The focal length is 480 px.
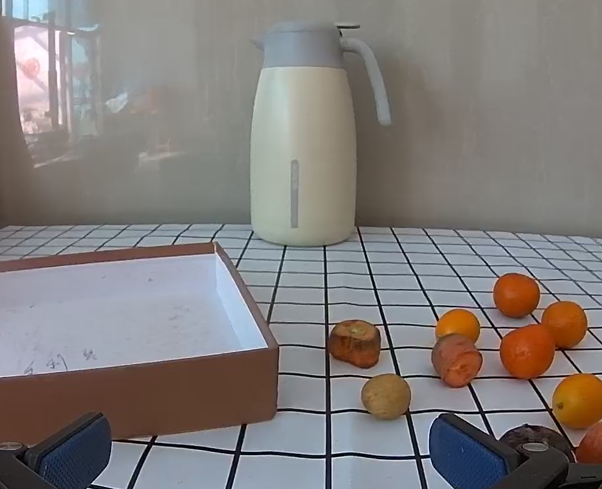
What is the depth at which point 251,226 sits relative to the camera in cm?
67.2

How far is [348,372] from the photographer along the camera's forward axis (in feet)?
1.024

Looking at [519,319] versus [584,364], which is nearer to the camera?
[584,364]

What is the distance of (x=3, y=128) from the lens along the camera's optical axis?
2.295 ft

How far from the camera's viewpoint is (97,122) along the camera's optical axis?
27.33 inches

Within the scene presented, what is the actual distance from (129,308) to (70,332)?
5.9 centimetres

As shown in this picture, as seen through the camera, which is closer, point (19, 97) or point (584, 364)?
point (584, 364)

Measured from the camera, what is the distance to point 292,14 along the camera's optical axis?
64.3cm

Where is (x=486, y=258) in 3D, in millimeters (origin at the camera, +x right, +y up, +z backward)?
(223, -13, -555)

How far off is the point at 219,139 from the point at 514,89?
1.457 feet

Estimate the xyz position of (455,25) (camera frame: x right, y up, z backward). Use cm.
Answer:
(22.6, 32.2, -63.3)

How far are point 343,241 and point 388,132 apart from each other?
0.188 meters

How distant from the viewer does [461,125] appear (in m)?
0.670

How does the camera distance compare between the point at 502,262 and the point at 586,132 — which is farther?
the point at 586,132

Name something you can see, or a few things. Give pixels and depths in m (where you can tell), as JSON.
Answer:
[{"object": "brown stub", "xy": [355, 342], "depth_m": 0.313}, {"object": "dark round fruit", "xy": [536, 435]}, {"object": "small tan fruit", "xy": [386, 395], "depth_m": 0.253}, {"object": "grey lid", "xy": [302, 47], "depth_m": 0.533}]

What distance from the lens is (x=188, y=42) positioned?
2.165ft

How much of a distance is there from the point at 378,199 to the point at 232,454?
52.6 cm

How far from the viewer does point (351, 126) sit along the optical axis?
583 millimetres
